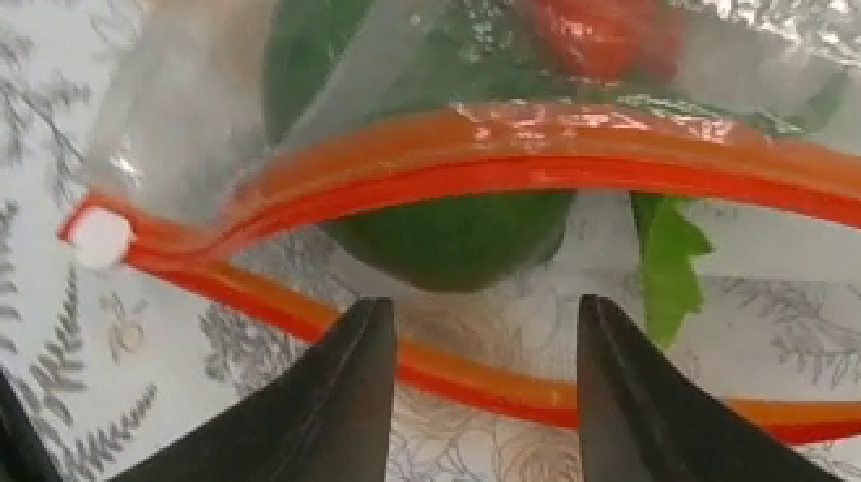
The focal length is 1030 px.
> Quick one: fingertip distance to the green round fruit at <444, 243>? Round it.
About 0.08 meters.
